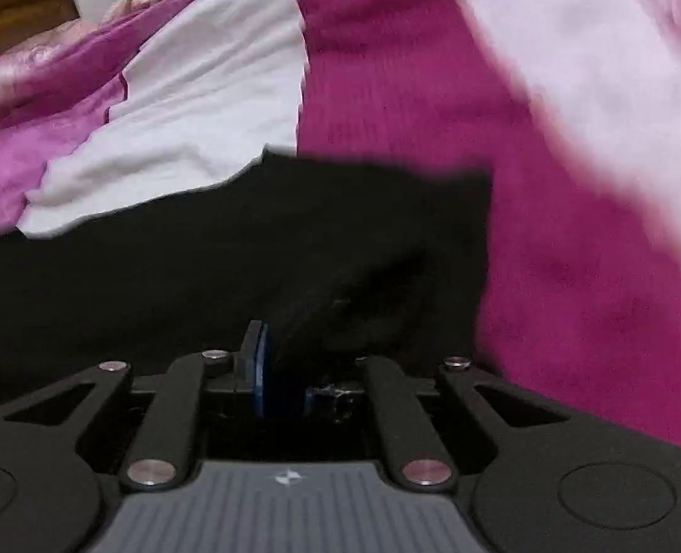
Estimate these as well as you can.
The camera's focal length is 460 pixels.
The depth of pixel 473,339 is 17 cm.
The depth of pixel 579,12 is 38 cm.
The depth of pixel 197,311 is 21 cm.
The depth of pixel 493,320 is 19 cm.
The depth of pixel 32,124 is 67 cm.
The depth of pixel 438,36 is 45 cm.
